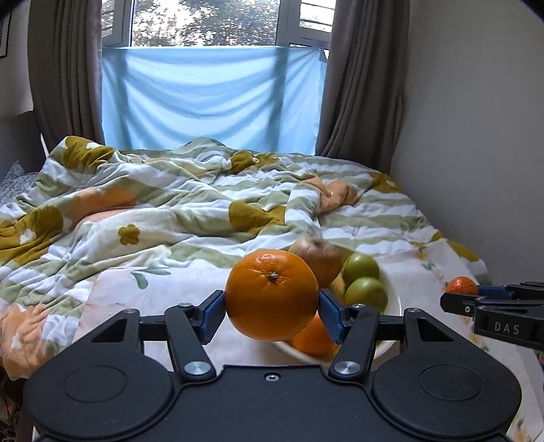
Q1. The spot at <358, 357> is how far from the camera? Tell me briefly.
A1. The spot at <358, 357> appears at a camera distance of 6.6 cm.

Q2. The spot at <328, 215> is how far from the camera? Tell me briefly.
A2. The spot at <328, 215> appears at a camera distance of 86.3 cm.

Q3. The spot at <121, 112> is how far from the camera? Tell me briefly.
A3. The spot at <121, 112> appears at a camera distance of 117.7 cm.

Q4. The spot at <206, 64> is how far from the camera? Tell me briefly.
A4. The spot at <206, 64> appears at a camera distance of 112.0 cm.

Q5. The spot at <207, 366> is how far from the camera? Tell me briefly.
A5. The spot at <207, 366> appears at a camera distance of 6.2 cm.

